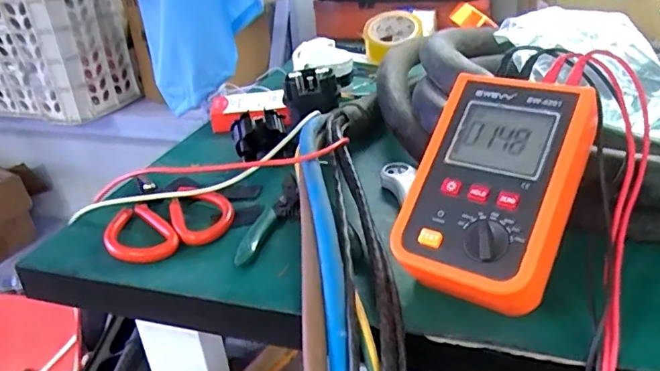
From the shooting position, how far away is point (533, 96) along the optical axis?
0.38 metres

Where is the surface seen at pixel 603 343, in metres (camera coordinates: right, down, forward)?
(0.169, 0.097, 0.327)

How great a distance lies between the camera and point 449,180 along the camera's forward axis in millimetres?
373

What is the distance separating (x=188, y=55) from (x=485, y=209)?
2.175 ft

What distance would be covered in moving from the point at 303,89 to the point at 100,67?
0.65 m

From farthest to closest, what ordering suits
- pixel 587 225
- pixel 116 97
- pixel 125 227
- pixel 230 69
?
pixel 116 97
pixel 230 69
pixel 125 227
pixel 587 225

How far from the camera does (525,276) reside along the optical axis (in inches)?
12.75

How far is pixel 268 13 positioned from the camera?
51.08 inches

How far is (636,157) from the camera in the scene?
38.6 cm

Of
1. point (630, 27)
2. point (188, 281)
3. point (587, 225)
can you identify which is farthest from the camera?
point (630, 27)

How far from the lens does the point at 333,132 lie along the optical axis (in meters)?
0.55

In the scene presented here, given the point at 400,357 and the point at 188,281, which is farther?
the point at 188,281

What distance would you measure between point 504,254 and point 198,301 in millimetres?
236

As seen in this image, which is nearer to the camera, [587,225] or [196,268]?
[587,225]

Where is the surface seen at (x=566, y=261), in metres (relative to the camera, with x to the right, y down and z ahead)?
(0.167, 0.054, 0.375)

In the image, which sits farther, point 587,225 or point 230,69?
point 230,69

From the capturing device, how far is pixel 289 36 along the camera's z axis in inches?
54.00

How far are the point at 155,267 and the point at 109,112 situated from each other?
871mm

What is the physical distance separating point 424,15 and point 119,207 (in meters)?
0.74

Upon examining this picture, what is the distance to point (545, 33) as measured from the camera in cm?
70.3

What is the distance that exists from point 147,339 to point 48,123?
81.7cm

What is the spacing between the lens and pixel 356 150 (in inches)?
24.65

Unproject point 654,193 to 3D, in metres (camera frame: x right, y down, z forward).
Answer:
(0.231, 0.006, 0.379)
